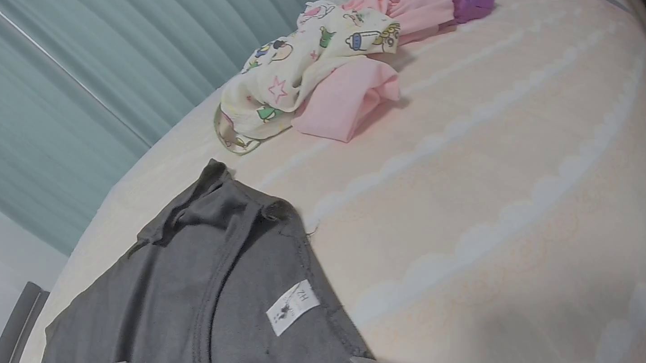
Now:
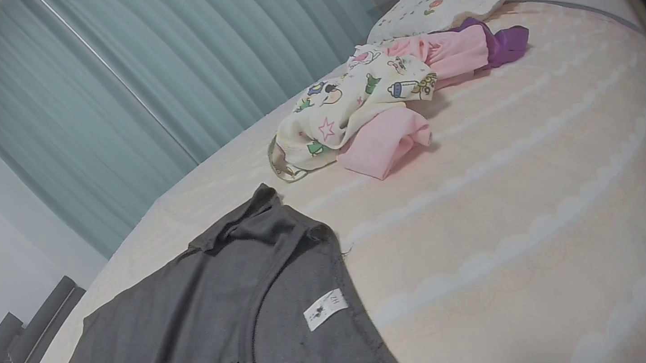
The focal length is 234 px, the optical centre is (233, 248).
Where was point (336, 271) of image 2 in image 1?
[301, 258]
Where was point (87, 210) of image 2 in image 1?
[42, 210]
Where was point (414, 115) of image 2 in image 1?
[379, 65]
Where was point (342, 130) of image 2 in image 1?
[296, 89]
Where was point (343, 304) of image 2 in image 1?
[314, 301]
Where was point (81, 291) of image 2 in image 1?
[45, 296]
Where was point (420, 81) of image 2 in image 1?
[382, 31]
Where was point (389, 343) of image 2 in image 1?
[376, 348]
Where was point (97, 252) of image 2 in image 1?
[61, 253]
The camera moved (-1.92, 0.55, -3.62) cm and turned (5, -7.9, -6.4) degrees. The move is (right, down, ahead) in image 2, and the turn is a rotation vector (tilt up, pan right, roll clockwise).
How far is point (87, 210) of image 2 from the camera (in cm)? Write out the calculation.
In image 1: (42, 210)
Lens distortion: too large to triangulate
Depth by eye ≈ 211.4 cm
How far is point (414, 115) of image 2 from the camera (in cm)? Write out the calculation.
In image 1: (379, 65)
Lens distortion: too large to triangulate
Depth by eye ≈ 16.6 cm
